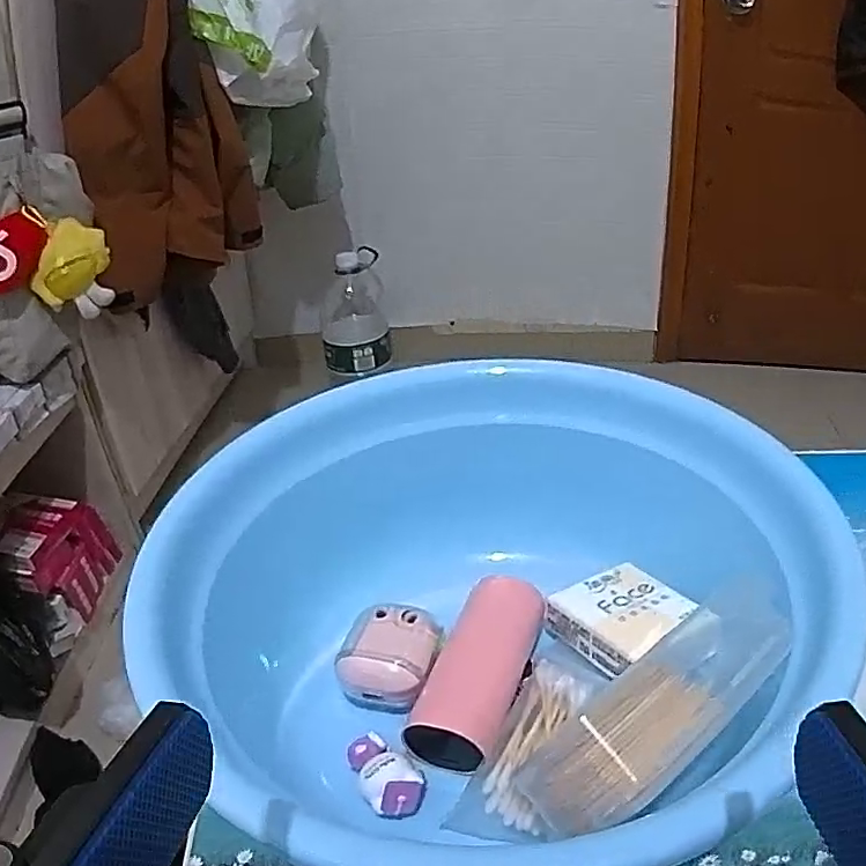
Hey, quick question: would the pink cylinder be narrow enough for the gripper if the fingers open to 50 mm? Write 1 for yes and 0 for no.
Answer: 1
Hey, how would you shift the small toy at (385, 660) so it ends up where the pink cylinder at (468, 691) is? Use the camera's left/right, up/down and forward/back.
Answer: 35 mm to the right; 8 mm down; 16 mm back
